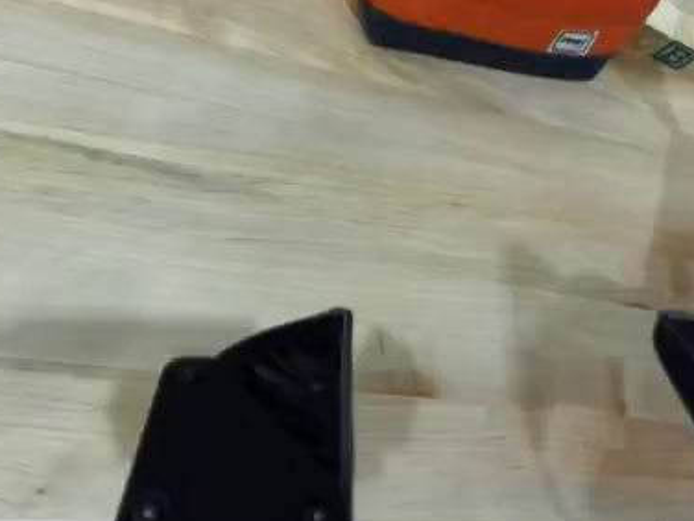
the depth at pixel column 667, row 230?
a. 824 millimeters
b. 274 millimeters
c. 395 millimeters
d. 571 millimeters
d. 571 millimeters
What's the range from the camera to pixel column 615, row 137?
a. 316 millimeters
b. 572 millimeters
b. 572 millimeters
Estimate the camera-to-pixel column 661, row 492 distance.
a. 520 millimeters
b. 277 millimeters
a. 520 millimeters
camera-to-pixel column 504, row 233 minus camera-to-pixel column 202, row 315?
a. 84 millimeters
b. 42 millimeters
a. 84 millimeters
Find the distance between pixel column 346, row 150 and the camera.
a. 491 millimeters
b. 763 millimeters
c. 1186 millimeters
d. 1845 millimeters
a. 491 millimeters
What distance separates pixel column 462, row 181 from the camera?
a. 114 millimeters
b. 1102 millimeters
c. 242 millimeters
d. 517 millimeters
d. 517 millimeters
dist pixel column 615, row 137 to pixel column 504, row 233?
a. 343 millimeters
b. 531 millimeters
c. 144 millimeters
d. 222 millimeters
c. 144 millimeters
